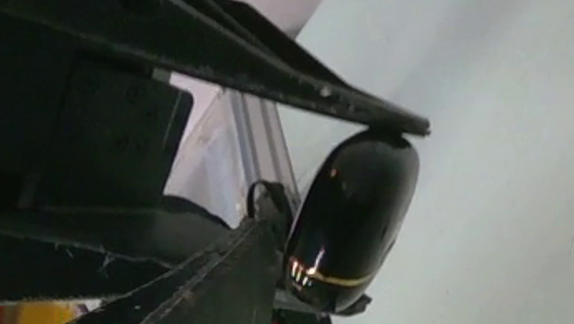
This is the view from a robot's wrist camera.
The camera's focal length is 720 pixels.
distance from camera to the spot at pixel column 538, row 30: 17.2 inches
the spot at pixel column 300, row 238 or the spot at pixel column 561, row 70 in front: The spot at pixel column 300, row 238
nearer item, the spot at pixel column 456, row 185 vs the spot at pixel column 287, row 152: The spot at pixel column 456, row 185
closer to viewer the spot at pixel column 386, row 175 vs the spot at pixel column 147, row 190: The spot at pixel column 386, row 175
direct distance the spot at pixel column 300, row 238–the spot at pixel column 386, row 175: 1.0 inches
